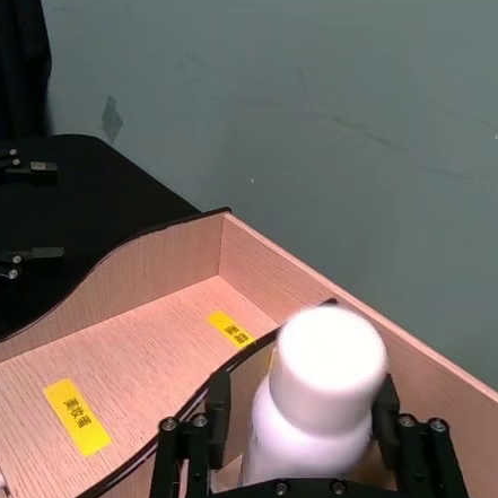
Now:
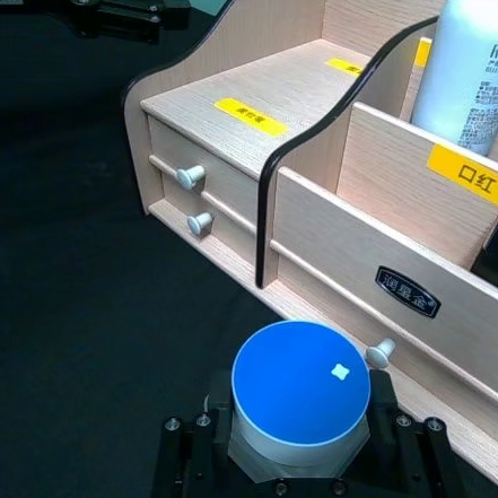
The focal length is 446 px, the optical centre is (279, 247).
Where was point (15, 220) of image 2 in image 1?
out of view
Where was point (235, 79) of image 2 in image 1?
[90, 344]
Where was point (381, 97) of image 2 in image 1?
hidden
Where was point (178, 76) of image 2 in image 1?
[18, 345]
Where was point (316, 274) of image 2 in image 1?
out of view
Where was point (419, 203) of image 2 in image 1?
out of view
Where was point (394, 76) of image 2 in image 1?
[238, 391]
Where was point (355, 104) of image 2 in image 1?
hidden
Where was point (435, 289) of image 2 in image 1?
out of view
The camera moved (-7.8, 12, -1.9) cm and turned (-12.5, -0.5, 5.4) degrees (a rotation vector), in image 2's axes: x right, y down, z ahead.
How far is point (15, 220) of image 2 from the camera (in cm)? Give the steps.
Same point in image 1: out of view, so can't triangulate
Depth by eye: about 30.2 cm
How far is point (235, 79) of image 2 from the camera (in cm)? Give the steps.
Same point in image 1: (90, 344)
Lens distortion: small
With the camera's turn undone = (90, 344) rotated by (12.5, 0.5, -5.4) degrees = (105, 262)
Disparity in y = 262 - 79 = 183 px
Pixels from centre = 262 - 247 = 15 px
Depth = (focal length * move down - pixels from centre * move ahead) / disparity = (446 * 12 - 15 * (-1.9)) / 183 = (5352 - (-28.5)) / 183 = 5380.5 / 183 = 29.4 cm
